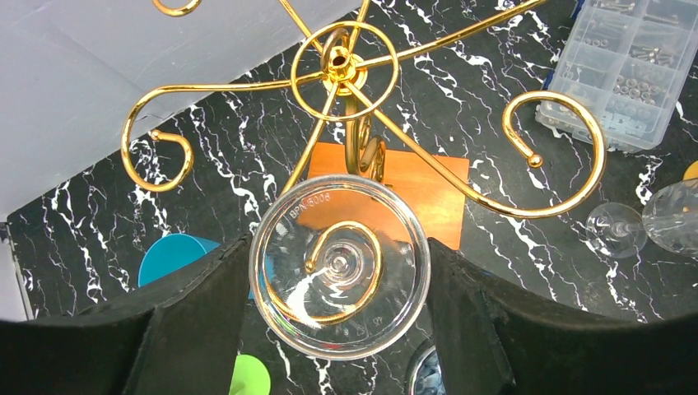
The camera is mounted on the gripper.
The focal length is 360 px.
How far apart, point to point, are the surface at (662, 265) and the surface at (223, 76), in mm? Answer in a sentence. The segment joining the surface at (662, 265) and the surface at (223, 76) has a length of 645 millimetres.
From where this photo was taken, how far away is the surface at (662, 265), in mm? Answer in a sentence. In camera coordinates, the surface at (662, 265) has a depth of 422 millimetres.
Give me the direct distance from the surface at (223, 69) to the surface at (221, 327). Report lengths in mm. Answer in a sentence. The segment joining the surface at (223, 69) and the surface at (221, 327) has a length of 516 millimetres.
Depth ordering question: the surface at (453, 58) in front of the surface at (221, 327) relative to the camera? No.
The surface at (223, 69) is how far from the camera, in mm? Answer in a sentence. Relative to the camera, the surface at (223, 69) sits at a depth of 542 millimetres.
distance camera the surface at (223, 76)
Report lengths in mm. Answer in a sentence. The photo places the surface at (223, 76) at a depth of 553 millimetres.
